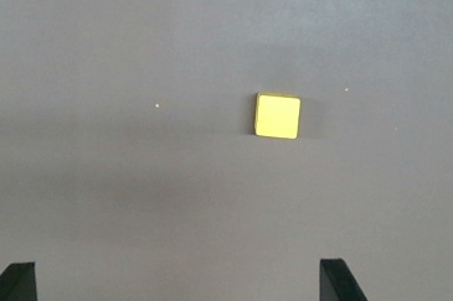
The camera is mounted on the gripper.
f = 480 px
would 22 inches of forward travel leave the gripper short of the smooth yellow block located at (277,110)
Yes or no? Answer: No.
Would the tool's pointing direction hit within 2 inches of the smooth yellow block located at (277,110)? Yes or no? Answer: No.
